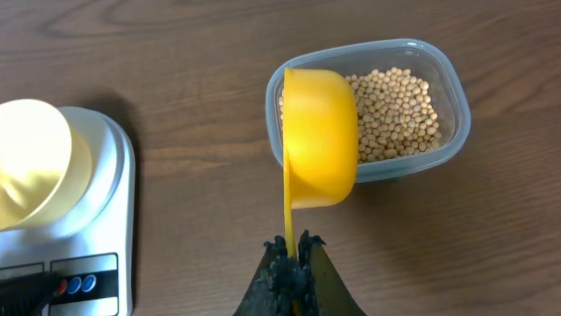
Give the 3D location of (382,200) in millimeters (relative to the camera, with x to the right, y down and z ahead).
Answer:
(97, 40, 304)

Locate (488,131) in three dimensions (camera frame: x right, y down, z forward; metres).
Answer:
(0.206, -0.026, 0.315)

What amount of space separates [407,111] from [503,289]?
170mm

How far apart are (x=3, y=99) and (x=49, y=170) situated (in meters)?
0.183

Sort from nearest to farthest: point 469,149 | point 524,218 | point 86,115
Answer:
1. point 524,218
2. point 469,149
3. point 86,115

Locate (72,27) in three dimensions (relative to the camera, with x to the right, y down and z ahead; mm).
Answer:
(-281, -177, 436)

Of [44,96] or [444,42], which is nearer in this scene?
[444,42]

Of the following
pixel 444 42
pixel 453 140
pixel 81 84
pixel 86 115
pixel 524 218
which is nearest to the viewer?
pixel 453 140

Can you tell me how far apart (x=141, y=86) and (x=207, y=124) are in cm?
10.2

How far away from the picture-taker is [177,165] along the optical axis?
0.344 m

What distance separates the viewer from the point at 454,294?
0.269 meters

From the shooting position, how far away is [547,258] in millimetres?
269

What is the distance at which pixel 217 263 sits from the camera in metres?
0.303

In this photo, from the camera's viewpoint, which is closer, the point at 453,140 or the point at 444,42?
the point at 453,140

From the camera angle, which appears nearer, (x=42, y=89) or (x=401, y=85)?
(x=401, y=85)

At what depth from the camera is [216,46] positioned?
0.394 m

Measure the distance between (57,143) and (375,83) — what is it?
30.4cm

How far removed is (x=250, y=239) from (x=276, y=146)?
10.2 cm

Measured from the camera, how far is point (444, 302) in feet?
0.879

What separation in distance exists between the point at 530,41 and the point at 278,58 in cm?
27.8

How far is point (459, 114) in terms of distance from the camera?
24.9cm

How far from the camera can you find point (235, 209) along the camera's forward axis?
319 millimetres

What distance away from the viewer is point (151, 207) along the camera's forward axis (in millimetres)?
331
